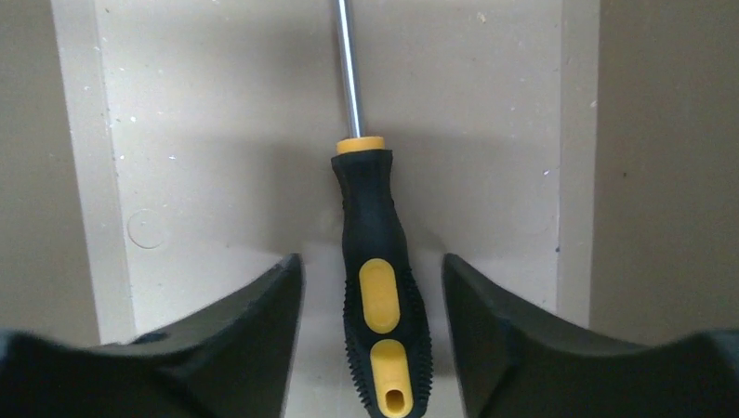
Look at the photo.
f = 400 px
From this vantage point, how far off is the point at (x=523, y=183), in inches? 5.8 inches.
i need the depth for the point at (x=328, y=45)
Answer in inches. 5.7 inches or so.
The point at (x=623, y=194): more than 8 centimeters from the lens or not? yep
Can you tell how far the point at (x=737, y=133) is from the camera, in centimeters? Approximately 8.5 centimeters.
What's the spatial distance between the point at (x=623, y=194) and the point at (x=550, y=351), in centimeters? Roughly 9.0 centimeters.
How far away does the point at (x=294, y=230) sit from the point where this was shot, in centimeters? The point at (x=294, y=230) sits about 15.4 centimeters away.
